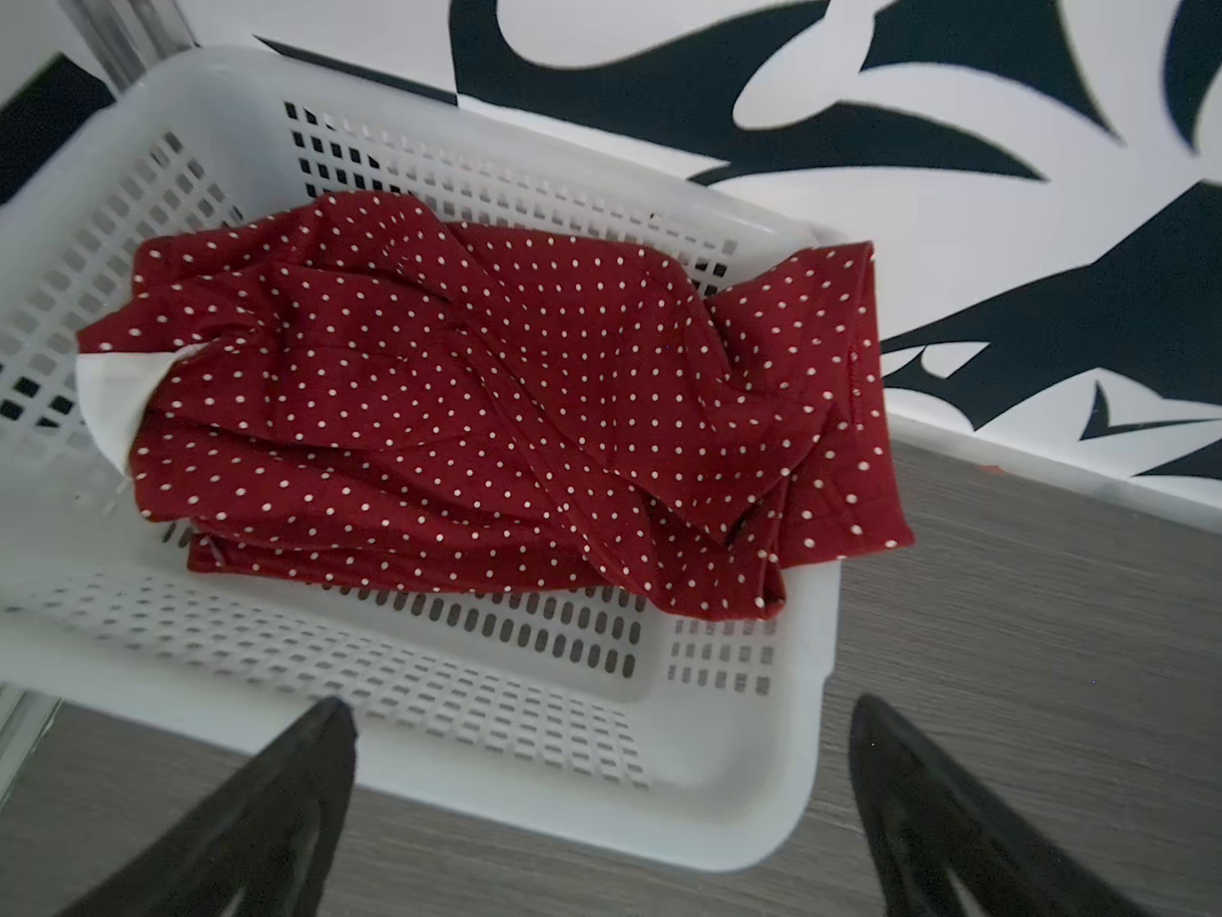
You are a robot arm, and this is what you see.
If the fingers spread to 8 cm, is the cloth near (461, 406) too wide for them? -> yes
To get to the white perforated basket near (573, 714), what vertical direction in the photo does the cloth near (461, 406) need to move in? -> down
